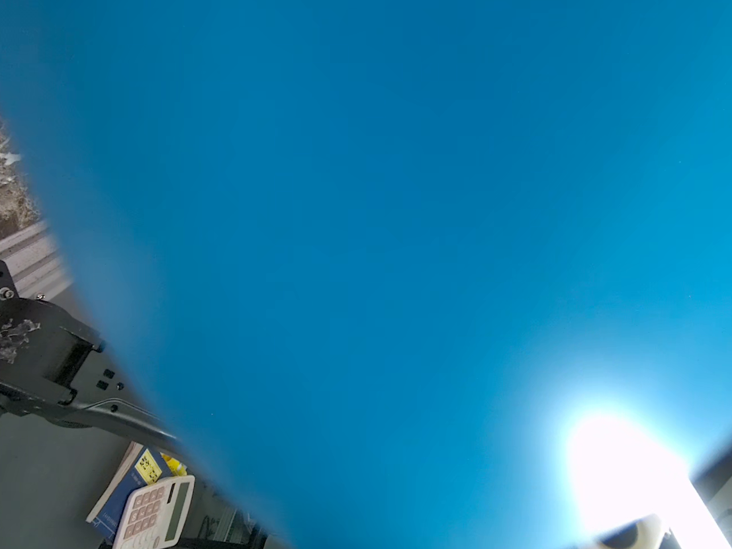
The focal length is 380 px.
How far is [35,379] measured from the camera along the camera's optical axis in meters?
0.320

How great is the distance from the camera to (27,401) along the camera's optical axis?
0.321m

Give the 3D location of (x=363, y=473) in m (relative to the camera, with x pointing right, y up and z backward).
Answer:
(0.000, -0.025, -0.051)

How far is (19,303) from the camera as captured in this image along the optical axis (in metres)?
0.332

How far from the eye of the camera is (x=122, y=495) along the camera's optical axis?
645 millimetres

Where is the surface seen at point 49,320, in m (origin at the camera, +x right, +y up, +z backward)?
(-0.263, -0.036, -0.339)

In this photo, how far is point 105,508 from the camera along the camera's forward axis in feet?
2.053

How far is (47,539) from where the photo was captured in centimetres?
54.1

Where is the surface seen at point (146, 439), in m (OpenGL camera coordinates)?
(-0.210, -0.150, -0.384)

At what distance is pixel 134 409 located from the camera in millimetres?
377

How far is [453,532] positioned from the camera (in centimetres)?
5.2

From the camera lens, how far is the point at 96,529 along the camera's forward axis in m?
0.636
